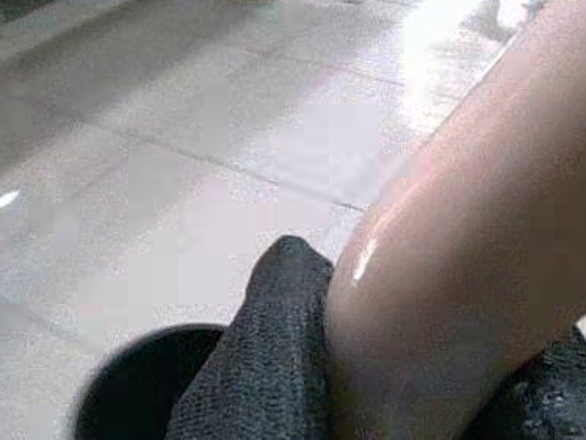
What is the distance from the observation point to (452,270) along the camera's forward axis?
60mm

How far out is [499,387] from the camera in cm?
6.8

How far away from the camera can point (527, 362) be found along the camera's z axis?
65mm

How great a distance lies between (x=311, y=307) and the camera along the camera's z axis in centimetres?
7.7

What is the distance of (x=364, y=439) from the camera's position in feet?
0.23

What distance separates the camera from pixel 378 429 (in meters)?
0.07

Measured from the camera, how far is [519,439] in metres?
0.06
